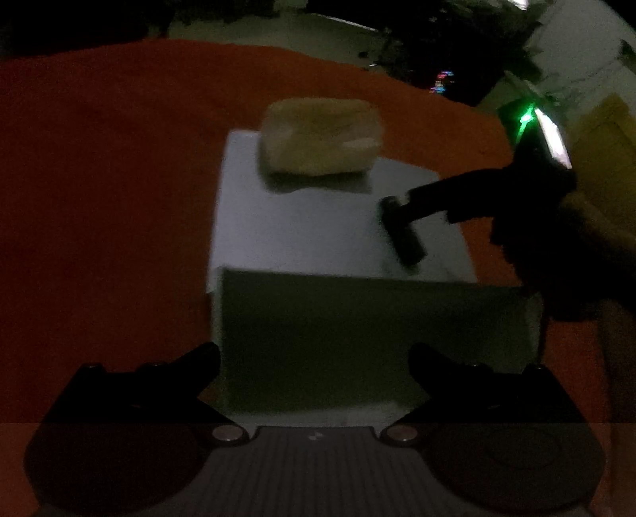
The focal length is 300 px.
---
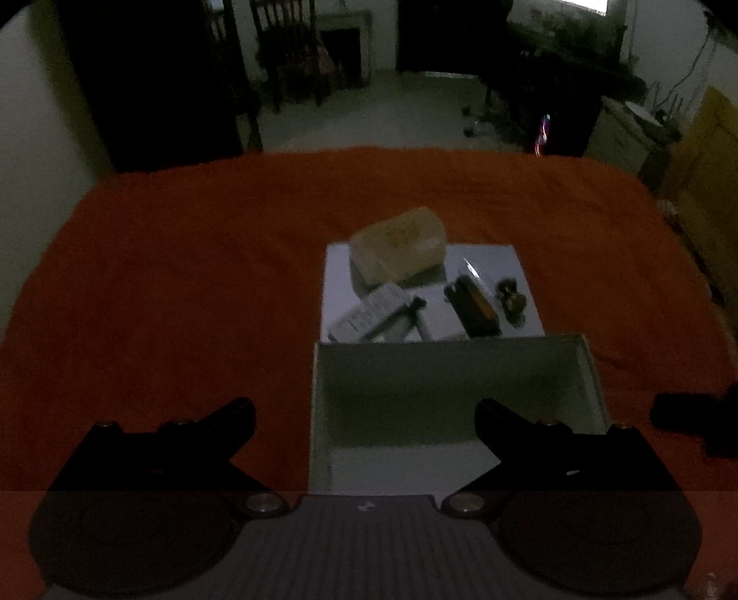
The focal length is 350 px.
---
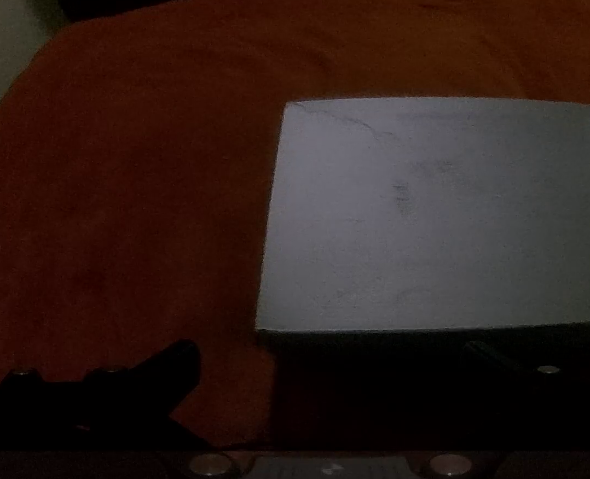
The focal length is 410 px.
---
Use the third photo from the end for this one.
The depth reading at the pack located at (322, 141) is 34.1 cm.
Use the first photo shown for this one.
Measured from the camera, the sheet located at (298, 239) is 32.5 cm away.
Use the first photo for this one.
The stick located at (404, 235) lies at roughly 34.7 cm from the camera.
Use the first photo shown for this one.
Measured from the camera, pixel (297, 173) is 35.3 cm away.
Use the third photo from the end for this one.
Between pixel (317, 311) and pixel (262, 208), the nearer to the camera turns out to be pixel (317, 311).
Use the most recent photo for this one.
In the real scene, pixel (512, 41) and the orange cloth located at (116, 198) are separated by 72.4 cm, point to point.
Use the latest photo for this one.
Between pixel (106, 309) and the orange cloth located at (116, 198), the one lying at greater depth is the orange cloth located at (116, 198).
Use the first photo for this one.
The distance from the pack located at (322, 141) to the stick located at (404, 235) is 15.1 cm.
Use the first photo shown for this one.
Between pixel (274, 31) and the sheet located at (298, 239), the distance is 220.7 cm.
